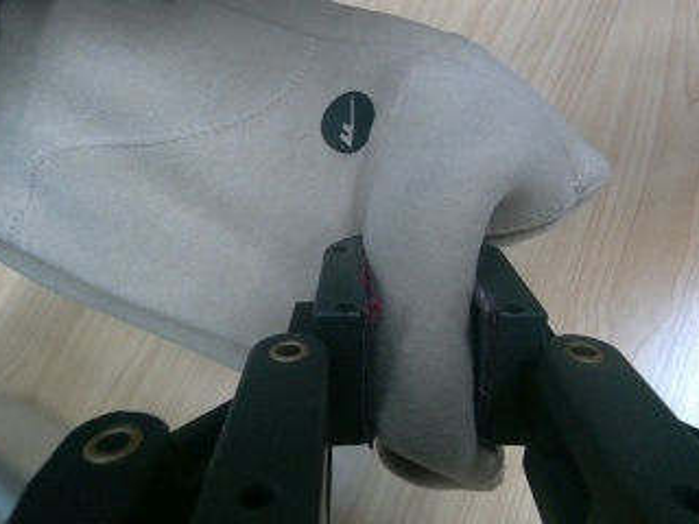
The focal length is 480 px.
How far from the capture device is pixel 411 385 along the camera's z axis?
0.08 m

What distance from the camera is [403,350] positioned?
85 mm

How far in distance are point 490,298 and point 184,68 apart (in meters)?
0.10

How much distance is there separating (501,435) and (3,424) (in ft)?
0.69

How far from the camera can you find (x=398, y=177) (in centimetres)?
9.4

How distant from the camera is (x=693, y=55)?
0.709ft

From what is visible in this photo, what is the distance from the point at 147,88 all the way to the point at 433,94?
7.9 cm

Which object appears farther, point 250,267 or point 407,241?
point 250,267

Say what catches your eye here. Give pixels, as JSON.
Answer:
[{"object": "beige glove", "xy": [186, 140]}]

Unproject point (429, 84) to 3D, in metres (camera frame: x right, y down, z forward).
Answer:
(0.016, -0.037, 0.097)

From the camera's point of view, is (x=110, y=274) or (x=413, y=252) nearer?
(x=413, y=252)

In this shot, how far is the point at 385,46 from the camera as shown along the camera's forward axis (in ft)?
0.36

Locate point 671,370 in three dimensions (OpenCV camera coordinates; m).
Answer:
(0.123, 0.041, 0.175)

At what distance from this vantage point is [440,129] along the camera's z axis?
0.304 feet

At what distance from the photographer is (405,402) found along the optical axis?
3.29 inches

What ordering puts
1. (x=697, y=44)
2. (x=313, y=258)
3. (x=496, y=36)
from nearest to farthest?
(x=313, y=258) < (x=697, y=44) < (x=496, y=36)

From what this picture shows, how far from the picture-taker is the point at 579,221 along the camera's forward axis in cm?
20.5

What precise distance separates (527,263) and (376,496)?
4.61 inches
